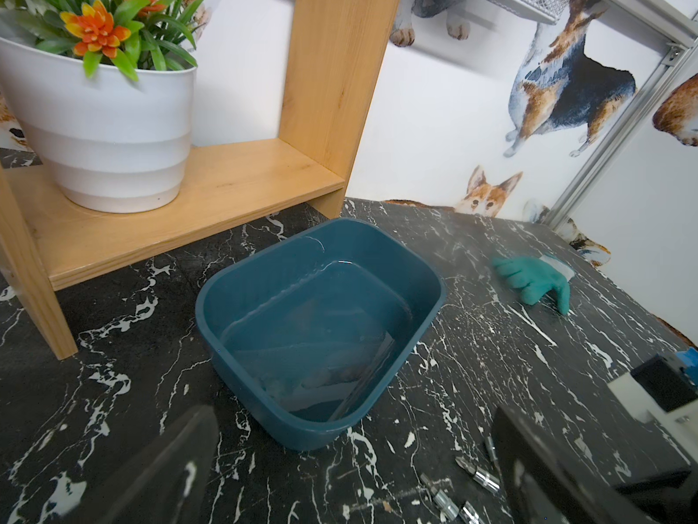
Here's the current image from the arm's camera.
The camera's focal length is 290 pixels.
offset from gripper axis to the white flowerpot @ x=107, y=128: left by 17.2 centimeters, then up by 6.9 centimeters
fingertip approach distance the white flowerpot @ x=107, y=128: 15.5 centimeters
